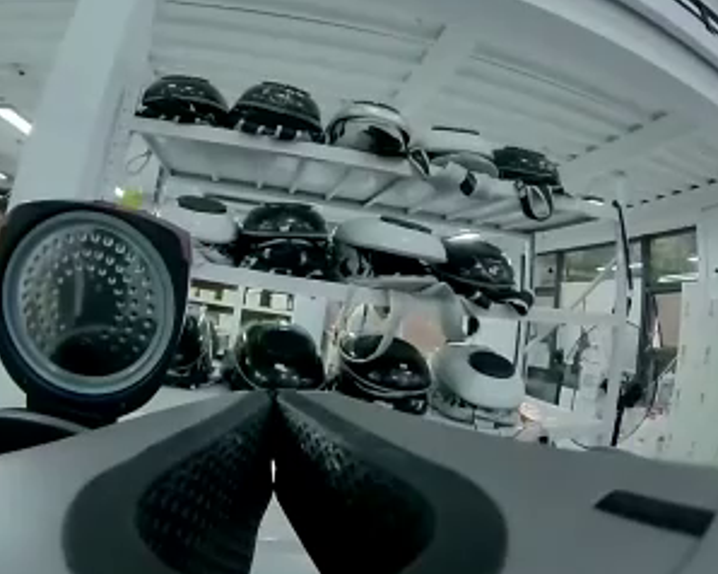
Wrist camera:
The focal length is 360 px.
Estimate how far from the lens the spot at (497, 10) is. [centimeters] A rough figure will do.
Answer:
Somewhere near 133 centimeters.
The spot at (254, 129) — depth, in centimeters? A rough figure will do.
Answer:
Somewhere near 100 centimeters.
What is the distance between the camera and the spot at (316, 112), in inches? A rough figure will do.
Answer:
I'd say 45 inches.
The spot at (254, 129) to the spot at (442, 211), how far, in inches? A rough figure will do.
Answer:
Best guess: 42 inches.
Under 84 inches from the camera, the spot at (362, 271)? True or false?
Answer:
True.
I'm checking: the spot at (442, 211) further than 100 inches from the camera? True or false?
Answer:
False.
